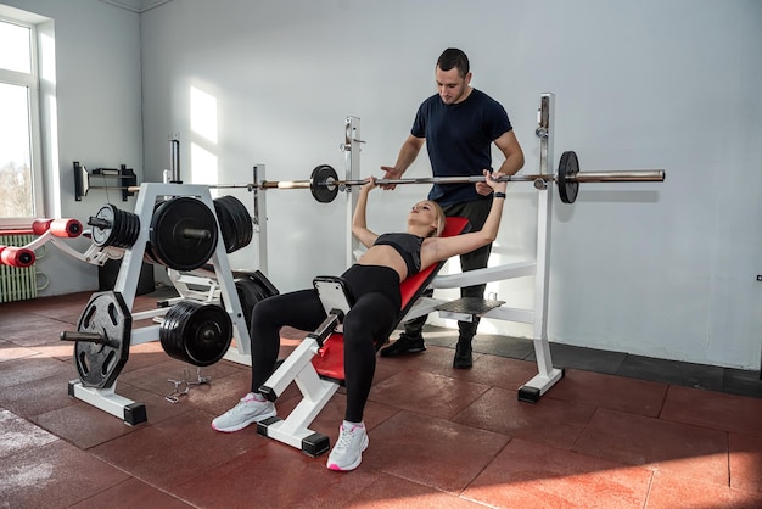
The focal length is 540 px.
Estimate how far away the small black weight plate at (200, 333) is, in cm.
214.6
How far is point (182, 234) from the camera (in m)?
2.25
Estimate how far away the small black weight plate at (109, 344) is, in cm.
211.3
